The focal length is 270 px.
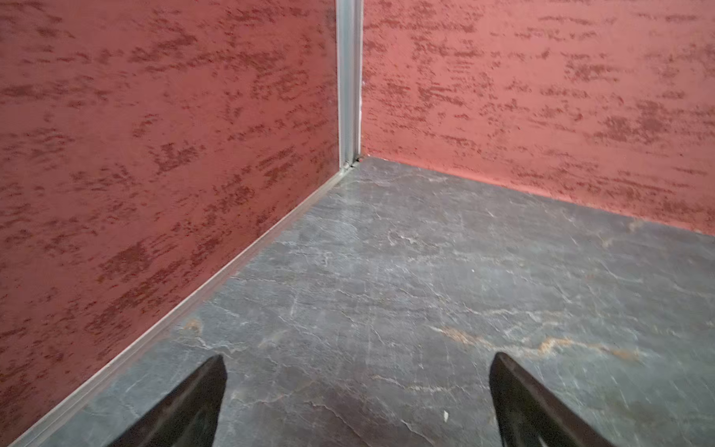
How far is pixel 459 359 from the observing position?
0.228 metres

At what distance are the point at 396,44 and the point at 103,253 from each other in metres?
0.474

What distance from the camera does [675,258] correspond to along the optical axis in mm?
325

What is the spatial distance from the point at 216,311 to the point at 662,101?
57.5cm

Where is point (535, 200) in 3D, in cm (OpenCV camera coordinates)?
(28.0, -3.4, 42.0)

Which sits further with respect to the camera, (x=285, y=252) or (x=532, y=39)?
(x=532, y=39)

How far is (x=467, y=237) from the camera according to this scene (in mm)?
349

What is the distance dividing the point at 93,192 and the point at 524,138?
54.0 centimetres

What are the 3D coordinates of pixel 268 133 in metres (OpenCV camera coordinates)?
(-0.125, -0.119, 0.374)

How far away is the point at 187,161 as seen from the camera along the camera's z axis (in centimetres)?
28.0

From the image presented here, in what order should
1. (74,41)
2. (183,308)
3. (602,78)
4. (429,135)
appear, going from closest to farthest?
(74,41) < (183,308) < (602,78) < (429,135)

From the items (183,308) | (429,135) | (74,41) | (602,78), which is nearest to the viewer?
(74,41)

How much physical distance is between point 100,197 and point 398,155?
0.458 m

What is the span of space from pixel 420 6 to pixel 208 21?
0.311 meters

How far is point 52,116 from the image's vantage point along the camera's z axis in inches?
7.33

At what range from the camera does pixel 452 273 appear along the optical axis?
0.989 ft

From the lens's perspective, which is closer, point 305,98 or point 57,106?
point 57,106

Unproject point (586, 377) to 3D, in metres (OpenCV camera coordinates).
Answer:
(0.184, 0.115, 0.218)

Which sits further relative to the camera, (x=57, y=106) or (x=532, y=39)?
(x=532, y=39)

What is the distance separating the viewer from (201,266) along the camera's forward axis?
0.332 metres

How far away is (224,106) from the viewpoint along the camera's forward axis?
0.302 m

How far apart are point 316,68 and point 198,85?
8.40 inches

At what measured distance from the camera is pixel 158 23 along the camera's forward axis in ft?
0.736
